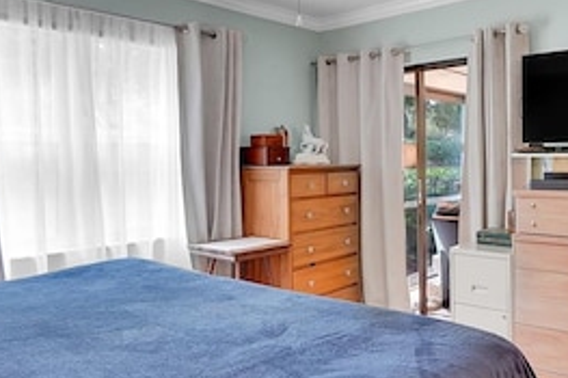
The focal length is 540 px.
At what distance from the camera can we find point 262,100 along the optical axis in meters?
4.38

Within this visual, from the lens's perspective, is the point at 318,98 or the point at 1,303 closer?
the point at 1,303

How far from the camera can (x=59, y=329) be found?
5.36 feet

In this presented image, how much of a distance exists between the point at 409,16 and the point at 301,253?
2.02 meters

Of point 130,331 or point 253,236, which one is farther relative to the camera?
point 253,236

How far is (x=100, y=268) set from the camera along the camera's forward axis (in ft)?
7.88

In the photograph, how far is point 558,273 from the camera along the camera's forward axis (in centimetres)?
283

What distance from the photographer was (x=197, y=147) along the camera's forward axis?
3.87m

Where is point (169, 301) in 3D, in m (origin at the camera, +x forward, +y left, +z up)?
(1.86, 0.36, -0.36)

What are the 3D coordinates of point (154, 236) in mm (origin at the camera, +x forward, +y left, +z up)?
(3767, 828, -305)

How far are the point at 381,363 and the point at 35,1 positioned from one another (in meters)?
2.91

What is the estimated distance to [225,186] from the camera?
4.04 meters

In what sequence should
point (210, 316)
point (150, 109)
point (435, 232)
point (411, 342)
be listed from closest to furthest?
point (411, 342)
point (210, 316)
point (150, 109)
point (435, 232)

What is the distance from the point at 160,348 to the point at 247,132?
3.01 m

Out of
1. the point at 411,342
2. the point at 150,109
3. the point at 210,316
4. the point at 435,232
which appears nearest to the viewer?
the point at 411,342

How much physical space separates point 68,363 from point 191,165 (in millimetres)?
2562

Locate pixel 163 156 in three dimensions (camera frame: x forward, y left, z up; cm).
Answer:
(378, 78, 23)

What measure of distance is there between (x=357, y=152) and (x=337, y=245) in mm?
794

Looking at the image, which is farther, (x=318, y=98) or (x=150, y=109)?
(x=318, y=98)

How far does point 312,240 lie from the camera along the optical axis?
409 centimetres

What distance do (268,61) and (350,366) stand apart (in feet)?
11.5

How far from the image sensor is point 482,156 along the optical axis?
143 inches

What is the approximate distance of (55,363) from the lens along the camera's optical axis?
1372mm
